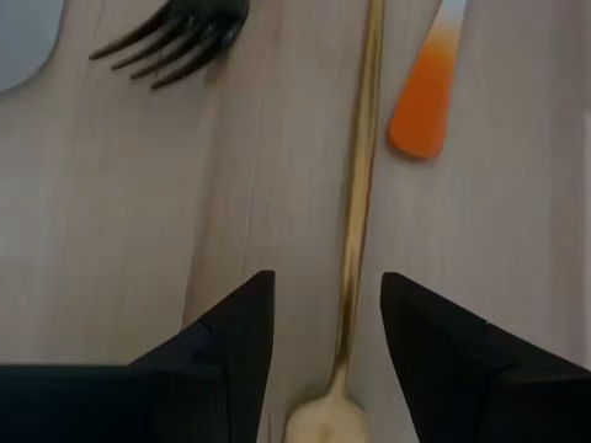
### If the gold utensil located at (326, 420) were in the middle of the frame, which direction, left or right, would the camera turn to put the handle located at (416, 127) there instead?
right

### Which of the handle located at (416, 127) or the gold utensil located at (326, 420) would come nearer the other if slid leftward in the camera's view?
the handle

